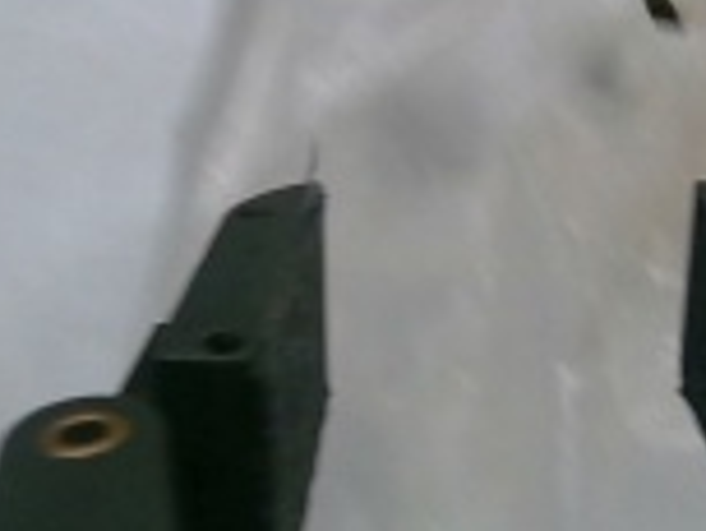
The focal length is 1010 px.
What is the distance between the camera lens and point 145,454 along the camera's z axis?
0.070 metres

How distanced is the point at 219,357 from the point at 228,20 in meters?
0.246

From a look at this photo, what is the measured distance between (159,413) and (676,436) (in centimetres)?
16.1

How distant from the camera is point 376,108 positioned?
277mm

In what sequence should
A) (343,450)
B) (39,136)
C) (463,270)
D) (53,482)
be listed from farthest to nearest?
(39,136) → (463,270) → (343,450) → (53,482)

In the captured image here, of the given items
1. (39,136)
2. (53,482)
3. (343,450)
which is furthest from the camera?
(39,136)

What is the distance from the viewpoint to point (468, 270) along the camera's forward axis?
0.239 meters

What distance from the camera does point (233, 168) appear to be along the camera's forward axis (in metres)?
0.266

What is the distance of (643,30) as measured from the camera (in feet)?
0.953

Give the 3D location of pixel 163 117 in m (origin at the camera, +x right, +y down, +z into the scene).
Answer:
(-0.052, -0.041, 0.280)

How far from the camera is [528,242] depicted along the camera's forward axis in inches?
9.59

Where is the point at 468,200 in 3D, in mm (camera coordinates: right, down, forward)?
(30, -17, 253)

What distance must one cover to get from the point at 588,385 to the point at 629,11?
0.134m

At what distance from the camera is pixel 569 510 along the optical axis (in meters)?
0.202

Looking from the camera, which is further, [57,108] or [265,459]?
[57,108]

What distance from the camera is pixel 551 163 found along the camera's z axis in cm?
25.9

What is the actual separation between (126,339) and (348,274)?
0.053m

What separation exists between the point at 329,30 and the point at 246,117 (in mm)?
45

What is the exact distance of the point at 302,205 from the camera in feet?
0.334

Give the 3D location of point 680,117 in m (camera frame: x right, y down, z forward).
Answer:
(0.090, -0.040, 0.268)

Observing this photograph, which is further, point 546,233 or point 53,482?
point 546,233

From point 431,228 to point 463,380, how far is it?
0.145 ft
